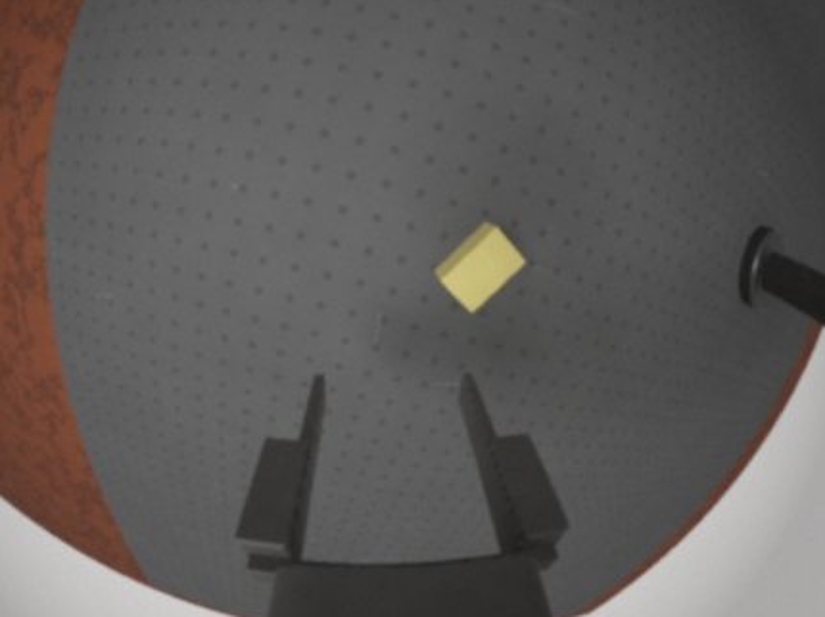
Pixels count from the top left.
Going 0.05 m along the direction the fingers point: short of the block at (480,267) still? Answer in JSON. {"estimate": true}
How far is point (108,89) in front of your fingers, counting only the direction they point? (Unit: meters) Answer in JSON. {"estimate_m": 0.087}
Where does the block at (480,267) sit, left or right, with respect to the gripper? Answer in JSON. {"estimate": "right"}
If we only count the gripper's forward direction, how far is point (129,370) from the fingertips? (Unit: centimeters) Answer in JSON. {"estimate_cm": 7.7}
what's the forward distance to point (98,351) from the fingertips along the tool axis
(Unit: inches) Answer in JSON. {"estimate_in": 3.1}
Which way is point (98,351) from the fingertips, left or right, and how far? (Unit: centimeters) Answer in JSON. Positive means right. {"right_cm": -25.3}
